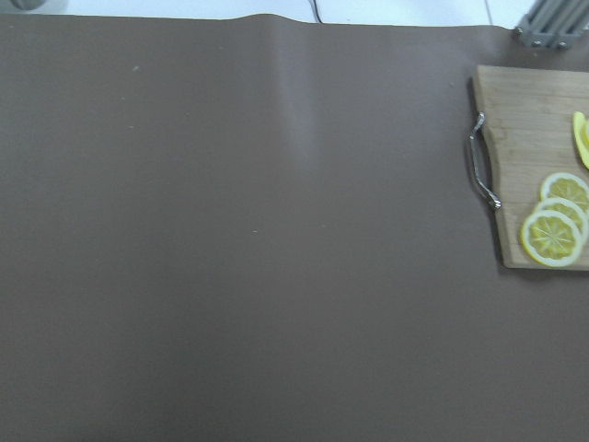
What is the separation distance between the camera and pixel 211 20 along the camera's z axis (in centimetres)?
52.6

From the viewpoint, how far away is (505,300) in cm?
42.5

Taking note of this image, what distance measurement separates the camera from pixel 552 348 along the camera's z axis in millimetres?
411

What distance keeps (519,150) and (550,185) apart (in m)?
0.050

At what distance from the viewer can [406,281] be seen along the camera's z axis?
42.7 centimetres

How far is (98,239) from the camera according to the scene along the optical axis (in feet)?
1.392

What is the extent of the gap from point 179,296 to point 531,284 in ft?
1.149

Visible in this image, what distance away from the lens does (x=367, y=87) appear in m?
0.505

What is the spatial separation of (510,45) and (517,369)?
390 mm

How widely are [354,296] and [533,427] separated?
0.197 metres

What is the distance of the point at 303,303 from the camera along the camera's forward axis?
0.414m

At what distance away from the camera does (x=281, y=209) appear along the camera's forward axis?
1.463 ft

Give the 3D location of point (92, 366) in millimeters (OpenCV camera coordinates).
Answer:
(-182, 129, 385)

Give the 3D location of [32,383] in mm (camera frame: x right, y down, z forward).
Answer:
(-232, 142, 378)

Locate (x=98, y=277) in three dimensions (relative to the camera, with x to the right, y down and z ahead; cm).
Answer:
(-18.9, 5.2, 41.2)

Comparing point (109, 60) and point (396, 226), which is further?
point (109, 60)

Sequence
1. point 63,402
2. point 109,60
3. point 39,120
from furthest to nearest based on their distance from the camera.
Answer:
point 109,60 > point 39,120 > point 63,402

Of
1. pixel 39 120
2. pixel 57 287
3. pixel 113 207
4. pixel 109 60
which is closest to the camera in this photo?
pixel 57 287

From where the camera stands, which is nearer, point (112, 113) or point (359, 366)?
point (359, 366)

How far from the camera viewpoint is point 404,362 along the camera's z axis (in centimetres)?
40.0

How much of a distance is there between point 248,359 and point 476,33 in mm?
479

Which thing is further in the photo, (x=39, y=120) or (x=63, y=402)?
(x=39, y=120)

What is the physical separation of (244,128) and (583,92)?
39.9cm
